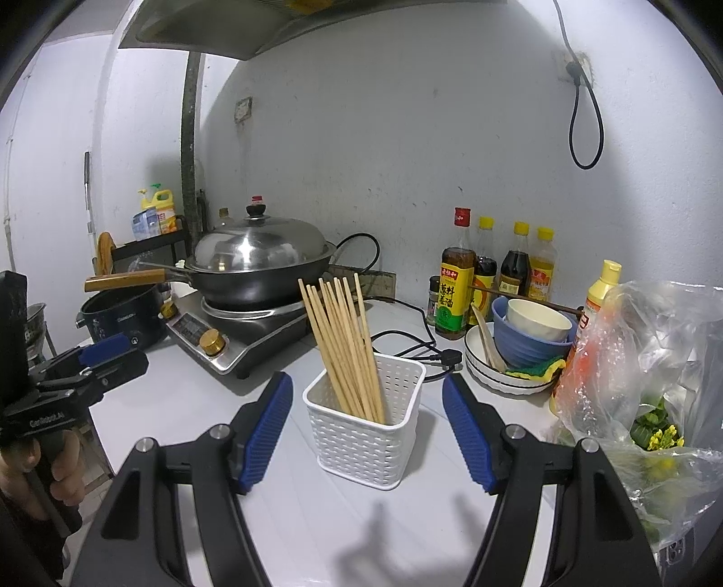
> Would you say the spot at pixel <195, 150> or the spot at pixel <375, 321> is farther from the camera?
The spot at pixel <195, 150>
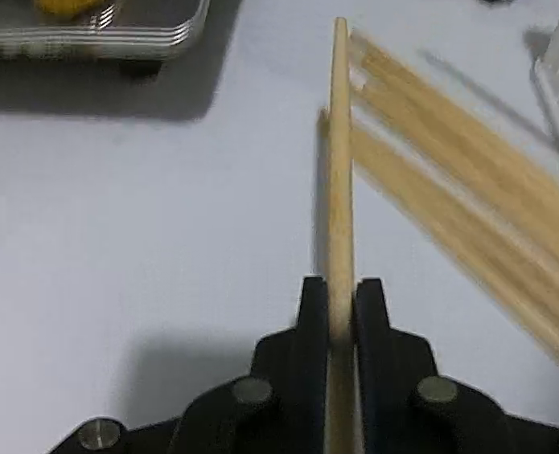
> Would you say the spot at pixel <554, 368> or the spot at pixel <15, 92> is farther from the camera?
The spot at pixel <15, 92>
